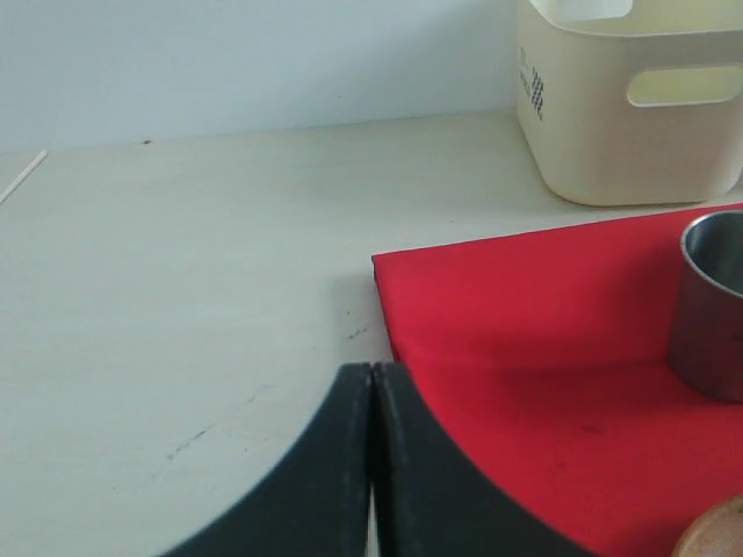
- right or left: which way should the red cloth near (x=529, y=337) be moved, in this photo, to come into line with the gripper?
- left
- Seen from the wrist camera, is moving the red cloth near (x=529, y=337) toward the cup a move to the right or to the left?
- right
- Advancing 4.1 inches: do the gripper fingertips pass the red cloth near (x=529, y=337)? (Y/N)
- N
